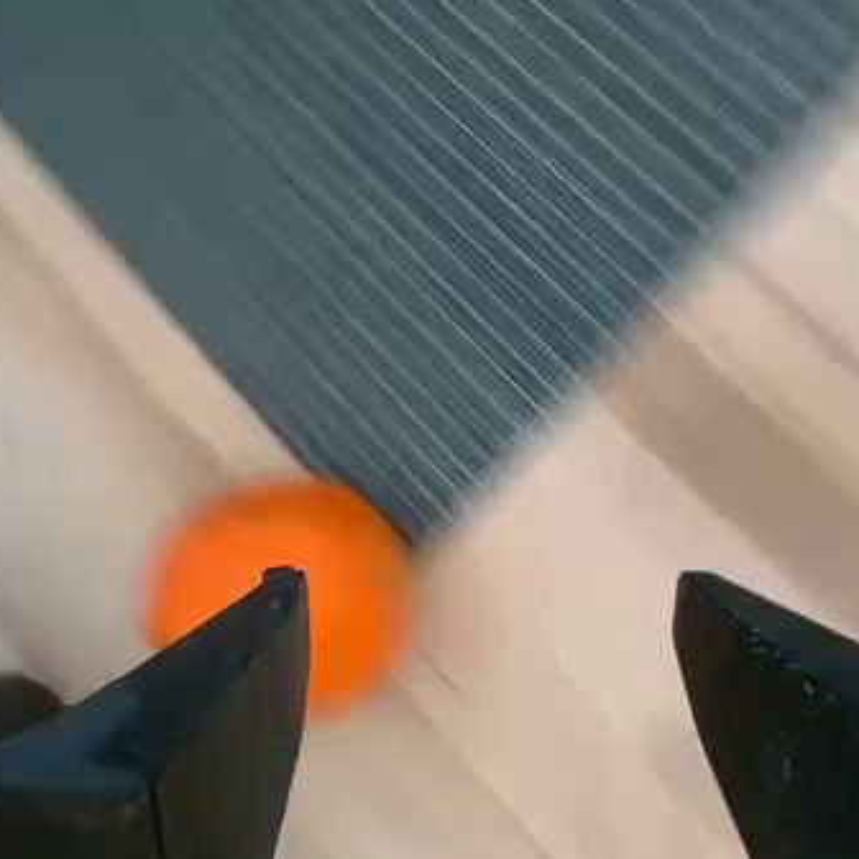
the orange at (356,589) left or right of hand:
left
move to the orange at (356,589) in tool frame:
0.028 m to the left, then 0.050 m down, then 0.092 m forward
